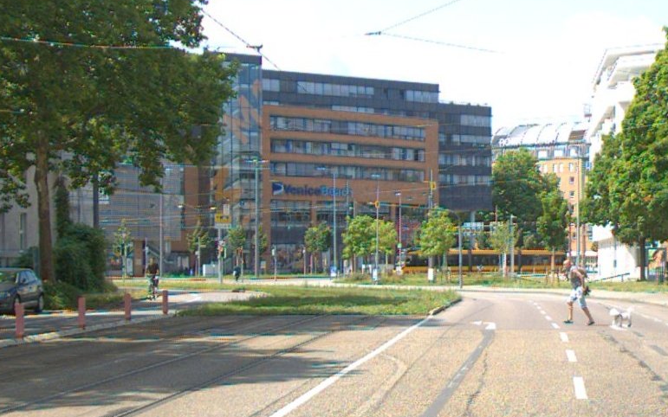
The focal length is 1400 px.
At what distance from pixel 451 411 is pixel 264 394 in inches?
123

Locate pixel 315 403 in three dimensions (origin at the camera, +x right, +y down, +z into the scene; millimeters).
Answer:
(-202, 2101, 15883)

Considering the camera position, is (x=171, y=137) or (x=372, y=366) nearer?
(x=372, y=366)

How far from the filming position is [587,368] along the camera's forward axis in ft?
68.1

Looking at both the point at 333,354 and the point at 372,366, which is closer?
the point at 372,366

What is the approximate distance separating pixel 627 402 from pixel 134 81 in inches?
1394

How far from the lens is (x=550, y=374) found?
19.6 metres

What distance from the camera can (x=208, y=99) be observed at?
52.8m

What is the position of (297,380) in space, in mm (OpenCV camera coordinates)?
(-489, 2230, 19156)

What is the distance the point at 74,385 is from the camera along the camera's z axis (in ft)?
63.1

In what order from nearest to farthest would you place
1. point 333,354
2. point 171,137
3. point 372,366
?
1. point 372,366
2. point 333,354
3. point 171,137

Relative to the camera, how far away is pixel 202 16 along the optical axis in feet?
187

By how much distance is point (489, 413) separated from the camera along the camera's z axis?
14738 mm

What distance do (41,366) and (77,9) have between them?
1297 centimetres

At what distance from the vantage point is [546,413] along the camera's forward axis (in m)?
14.5

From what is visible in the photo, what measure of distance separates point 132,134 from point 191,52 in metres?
6.84

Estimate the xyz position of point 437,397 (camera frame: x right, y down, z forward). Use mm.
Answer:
(1221, 2124, 16434)

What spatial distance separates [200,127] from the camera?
52854mm

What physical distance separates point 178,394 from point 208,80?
40.5 m

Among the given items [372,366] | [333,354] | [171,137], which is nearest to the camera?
[372,366]

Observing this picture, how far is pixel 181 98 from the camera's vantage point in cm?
5304

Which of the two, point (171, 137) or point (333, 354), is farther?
point (171, 137)

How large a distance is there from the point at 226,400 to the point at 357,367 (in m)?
5.14
